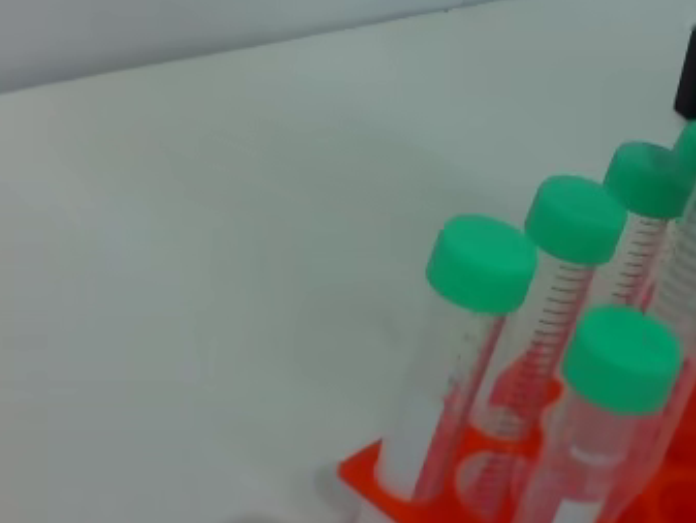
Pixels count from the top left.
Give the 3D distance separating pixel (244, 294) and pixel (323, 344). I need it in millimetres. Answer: Roughly 32 millimetres in a straight line.
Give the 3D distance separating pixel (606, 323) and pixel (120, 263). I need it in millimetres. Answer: Roughly 212 millimetres in a straight line.
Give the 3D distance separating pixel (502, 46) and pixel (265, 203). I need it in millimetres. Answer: Roughly 235 millimetres in a straight line.
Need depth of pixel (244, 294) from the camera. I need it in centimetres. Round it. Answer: Somewhere near 40 centimetres.
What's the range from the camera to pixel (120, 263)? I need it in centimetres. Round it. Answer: Around 40 centimetres.
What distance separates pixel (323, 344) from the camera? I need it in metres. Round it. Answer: About 0.39 metres.
